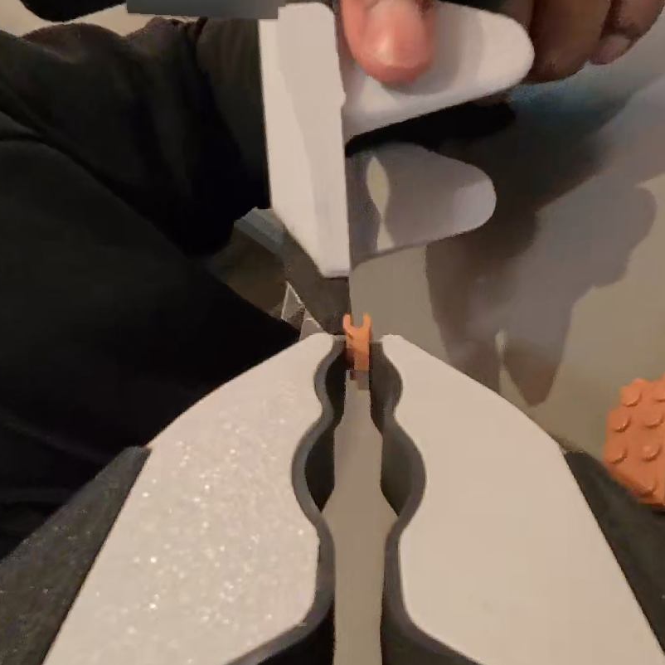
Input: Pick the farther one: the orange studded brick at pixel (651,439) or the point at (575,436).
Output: The point at (575,436)
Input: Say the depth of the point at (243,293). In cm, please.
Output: 225.8 centimetres
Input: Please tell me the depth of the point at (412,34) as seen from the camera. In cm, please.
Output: 13.9 centimetres
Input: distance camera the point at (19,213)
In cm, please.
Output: 30.1 centimetres
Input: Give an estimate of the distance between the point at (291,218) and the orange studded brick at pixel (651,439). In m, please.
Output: 0.093 metres
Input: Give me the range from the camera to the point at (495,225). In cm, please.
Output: 25.9 centimetres
